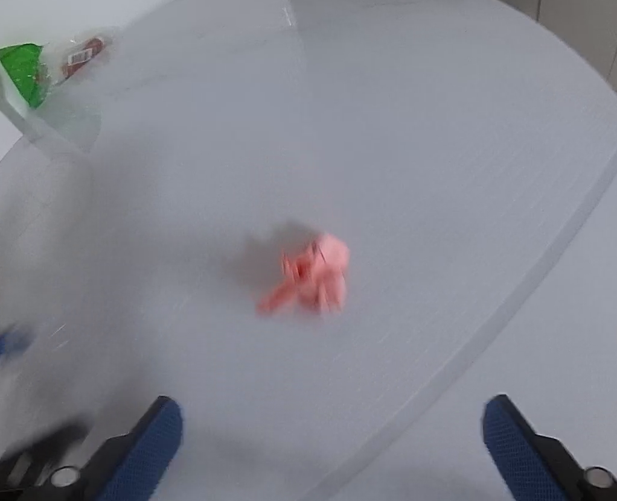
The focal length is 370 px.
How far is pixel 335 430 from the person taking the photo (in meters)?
0.164

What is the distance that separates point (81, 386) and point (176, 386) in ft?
0.284

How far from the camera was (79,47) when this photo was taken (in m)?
0.548

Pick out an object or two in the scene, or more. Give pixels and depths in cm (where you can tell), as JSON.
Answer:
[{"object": "green packet", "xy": [25, 71]}, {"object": "red-labelled wrapper", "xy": [88, 53], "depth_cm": 56.3}]

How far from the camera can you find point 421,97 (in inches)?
10.38

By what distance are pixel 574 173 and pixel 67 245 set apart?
0.408 metres

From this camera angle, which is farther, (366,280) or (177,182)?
(177,182)

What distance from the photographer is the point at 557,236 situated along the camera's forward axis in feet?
0.600

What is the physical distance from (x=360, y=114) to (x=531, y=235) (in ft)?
0.498

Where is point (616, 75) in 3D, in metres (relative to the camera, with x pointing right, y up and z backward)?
(1.324, 0.846, -1.089)

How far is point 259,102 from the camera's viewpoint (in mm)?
306

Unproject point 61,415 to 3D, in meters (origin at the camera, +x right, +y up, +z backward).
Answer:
(-0.182, -0.111, -0.206)

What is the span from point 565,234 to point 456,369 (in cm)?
10.8

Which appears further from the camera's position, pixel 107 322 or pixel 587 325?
pixel 107 322

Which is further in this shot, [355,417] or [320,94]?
[320,94]

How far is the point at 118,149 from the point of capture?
1.108ft

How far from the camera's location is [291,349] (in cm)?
19.0

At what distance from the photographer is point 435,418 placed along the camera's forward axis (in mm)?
155
